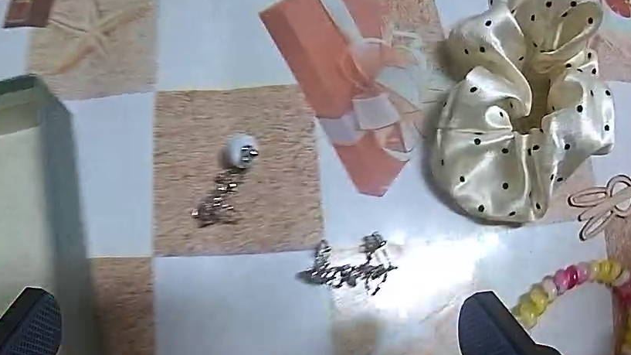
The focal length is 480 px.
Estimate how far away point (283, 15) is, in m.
0.201
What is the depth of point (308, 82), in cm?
19.1
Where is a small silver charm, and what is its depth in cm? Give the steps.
Position in the image: (241, 152)
Edge pixels: (209, 225), (253, 138)
Apparent span = sqrt((253 - 209)^2 + (225 - 138)^2) = 97 px
Real span ≈ 3.6 cm
Depth = focal length * real span / apparent span = 480 * 3.6 / 97 = 17.8 cm
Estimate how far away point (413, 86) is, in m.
0.190
